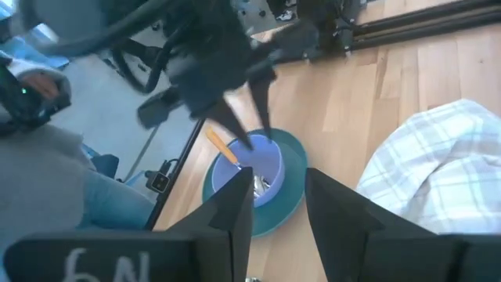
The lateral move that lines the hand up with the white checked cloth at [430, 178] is 245 mm right.
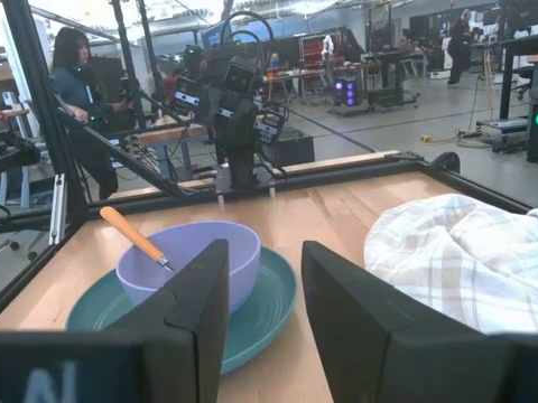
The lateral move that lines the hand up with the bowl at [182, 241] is 74 mm left.
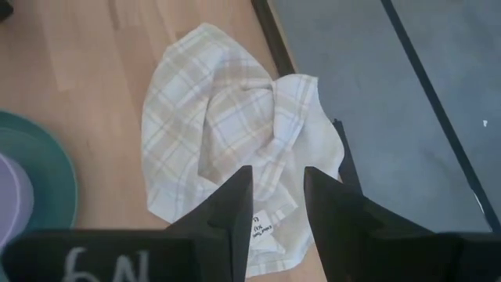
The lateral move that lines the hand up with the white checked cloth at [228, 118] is 40 mm left.
